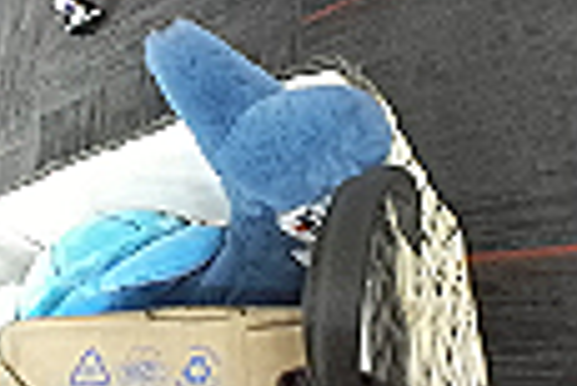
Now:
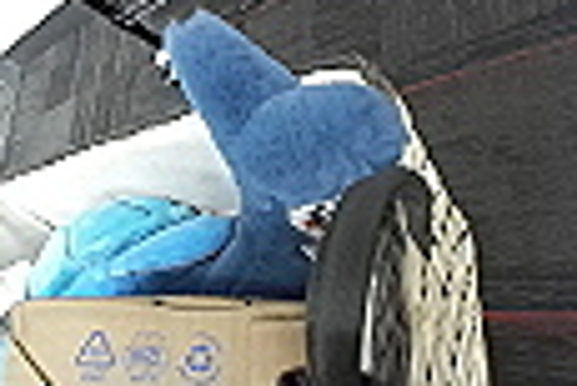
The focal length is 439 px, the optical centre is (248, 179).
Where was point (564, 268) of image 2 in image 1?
[496, 199]
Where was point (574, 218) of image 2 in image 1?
[506, 139]
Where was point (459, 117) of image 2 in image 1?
[379, 37]
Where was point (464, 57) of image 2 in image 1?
out of view
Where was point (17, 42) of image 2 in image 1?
out of view
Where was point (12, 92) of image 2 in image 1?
out of view
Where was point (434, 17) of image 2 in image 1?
out of view
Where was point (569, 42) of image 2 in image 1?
out of view
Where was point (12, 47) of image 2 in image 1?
out of view
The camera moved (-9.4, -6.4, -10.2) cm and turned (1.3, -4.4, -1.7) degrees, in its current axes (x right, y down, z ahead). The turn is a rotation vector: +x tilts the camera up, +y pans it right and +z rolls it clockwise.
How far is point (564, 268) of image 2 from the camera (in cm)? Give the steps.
Same point in image 1: (496, 199)
Lens distortion: small
Without the rotation = (496, 199) rotated by (-1.3, 4.4, 1.7) degrees = (542, 218)
Disparity in y = 218 − 268 = -50 px
Pixels from centre = 218 − 179 = 39 px
Depth = (focal length × move down − pixels from centre × move ahead) / disparity = (439 × (-6.4) − 39 × (-10.2)) / (-50) = (-2809.6 − (-397.8)) / (-50) = -2411.8 / (-50) = 48.2 cm
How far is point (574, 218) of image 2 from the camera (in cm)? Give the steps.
Same point in image 1: (506, 139)
Lens distortion: small
Without the rotation = (506, 139) rotated by (-1.3, 4.4, 1.7) degrees = (554, 156)
Disparity in y = 156 − 218 = -62 px
Pixels from centre = 156 − 179 = -23 px
Depth = (focal length × move down − pixels from centre × move ahead) / disparity = (439 × (-6.4) − (-23) × (-10.2)) / (-62) = (-2809.6 − 234.6) / (-62) = -3044.2 / (-62) = 49.1 cm
